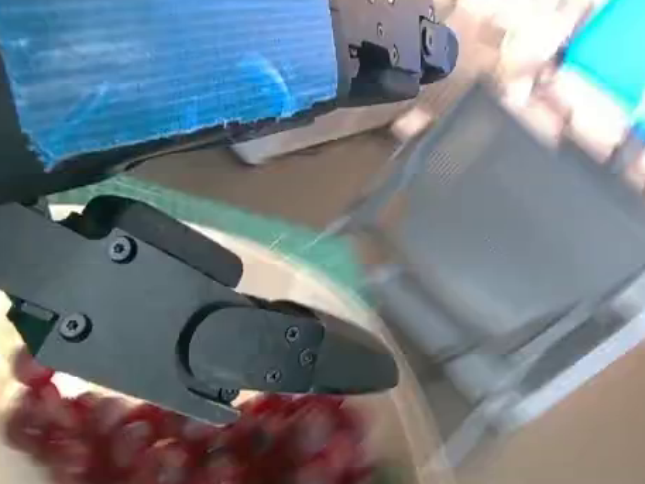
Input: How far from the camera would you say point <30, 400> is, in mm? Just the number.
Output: 226
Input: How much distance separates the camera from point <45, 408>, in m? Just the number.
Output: 0.225
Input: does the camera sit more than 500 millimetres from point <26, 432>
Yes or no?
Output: No.
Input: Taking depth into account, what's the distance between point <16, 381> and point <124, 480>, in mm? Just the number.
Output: 65
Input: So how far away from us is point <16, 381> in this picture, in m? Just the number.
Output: 0.235
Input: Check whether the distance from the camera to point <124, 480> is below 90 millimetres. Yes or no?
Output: No.
